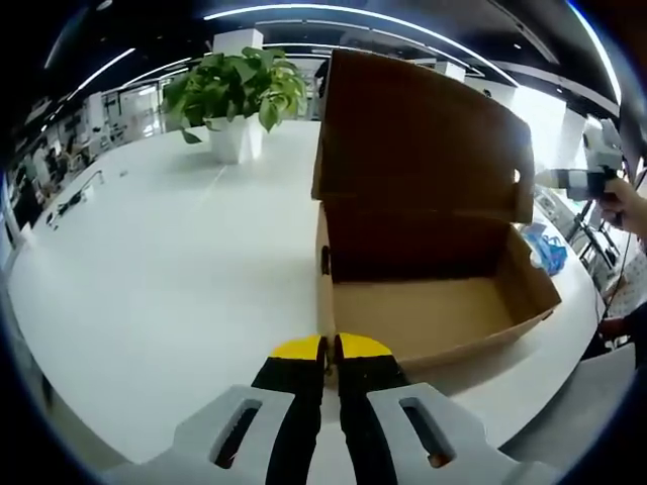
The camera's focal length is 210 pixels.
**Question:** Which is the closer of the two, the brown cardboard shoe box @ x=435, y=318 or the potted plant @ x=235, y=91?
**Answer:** brown cardboard shoe box

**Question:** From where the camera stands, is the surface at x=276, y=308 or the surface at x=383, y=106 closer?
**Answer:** surface at x=383, y=106

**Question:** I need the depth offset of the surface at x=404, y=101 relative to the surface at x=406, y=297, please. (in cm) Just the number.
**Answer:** -8

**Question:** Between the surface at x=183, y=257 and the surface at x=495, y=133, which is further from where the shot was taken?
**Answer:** surface at x=183, y=257

